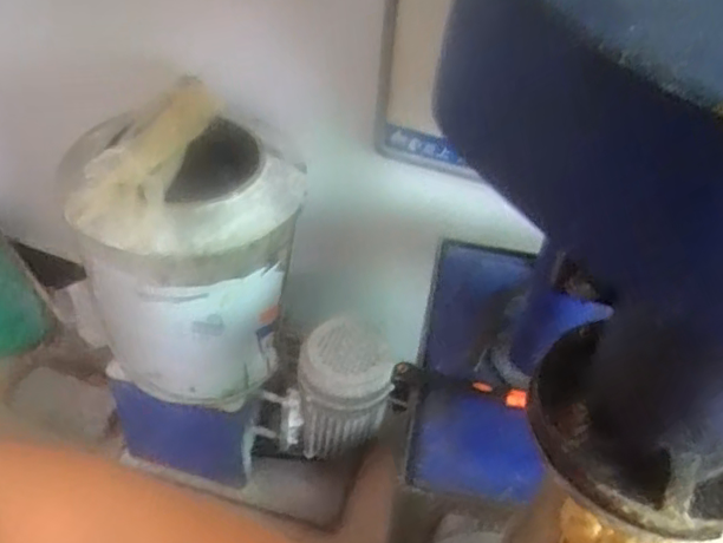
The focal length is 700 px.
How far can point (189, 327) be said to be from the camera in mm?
1153

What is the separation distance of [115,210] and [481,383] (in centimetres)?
54.4

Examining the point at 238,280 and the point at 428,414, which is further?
the point at 238,280

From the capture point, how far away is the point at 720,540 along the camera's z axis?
369mm

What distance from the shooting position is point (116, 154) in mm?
954

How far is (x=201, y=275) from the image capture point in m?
0.994

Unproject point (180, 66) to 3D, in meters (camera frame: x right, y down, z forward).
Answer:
(-0.360, -0.407, 1.399)

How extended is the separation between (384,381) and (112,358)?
0.530m

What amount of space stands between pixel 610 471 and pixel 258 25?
108.8cm

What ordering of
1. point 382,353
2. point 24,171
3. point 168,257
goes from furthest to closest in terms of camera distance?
point 24,171 > point 382,353 > point 168,257

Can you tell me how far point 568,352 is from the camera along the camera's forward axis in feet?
1.360

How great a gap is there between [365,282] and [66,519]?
4.152 ft

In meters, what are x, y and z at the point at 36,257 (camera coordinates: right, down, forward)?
(-0.874, -0.036, 1.892)

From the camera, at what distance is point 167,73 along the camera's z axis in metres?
1.436

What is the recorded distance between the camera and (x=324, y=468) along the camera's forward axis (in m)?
1.520

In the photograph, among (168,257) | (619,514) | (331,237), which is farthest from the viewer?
(331,237)

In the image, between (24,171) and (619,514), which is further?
(24,171)

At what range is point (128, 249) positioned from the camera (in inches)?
37.79

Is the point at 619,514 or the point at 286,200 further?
the point at 286,200

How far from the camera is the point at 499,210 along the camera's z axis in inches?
55.53

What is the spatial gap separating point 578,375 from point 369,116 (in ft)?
3.265

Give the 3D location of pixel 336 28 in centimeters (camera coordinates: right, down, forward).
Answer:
(-4.4, -41.9, 121.6)

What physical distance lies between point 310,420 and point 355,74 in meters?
0.647
